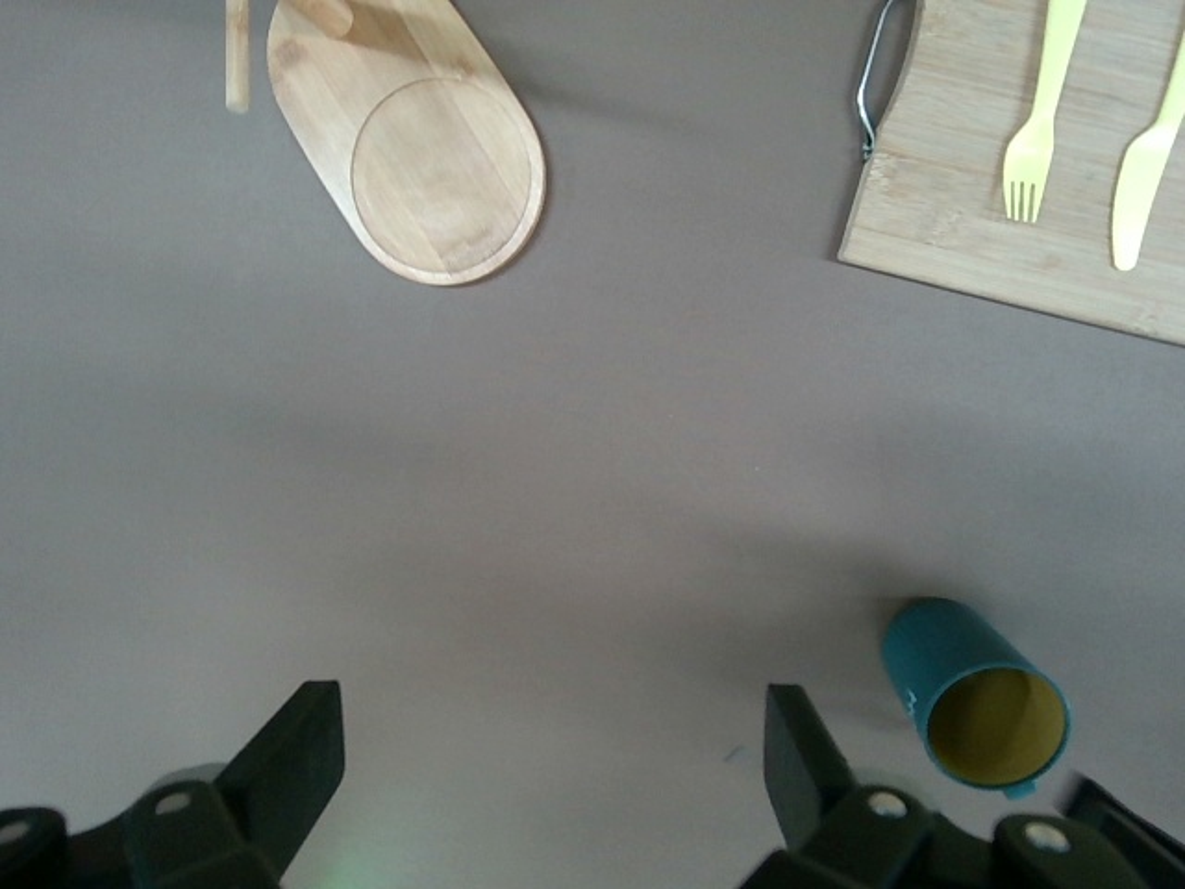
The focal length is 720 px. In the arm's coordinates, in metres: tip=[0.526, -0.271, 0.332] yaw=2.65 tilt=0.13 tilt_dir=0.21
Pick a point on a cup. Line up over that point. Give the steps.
Cup: at (1006, 704)
Spot straight below the gripper: (631, 458)
Offset right in the image ≈ 0.242 m
Offset up in the image ≈ -0.156 m
Image right, in the arm's axes = (cos(yaw), sin(yaw)) = (cos(2.65), sin(2.65)) = (-0.882, 0.472)
Image up, in the arm's axes = (-sin(yaw), cos(yaw)) = (-0.472, -0.882)
Move = offset right × image right + offset up × image up = 0.242 × (-0.882, 0.472) + (-0.156) × (-0.472, -0.882) = (-0.140, 0.252) m
Target = tip + move = (0.526, -0.271) + (-0.140, 0.252) = (0.386, -0.019) m
Length of the move = √((-0.140)² + 0.252²) = 0.288 m
Lined up before moving (within 0.02 m)? 0.288 ≥ 0.02, so no
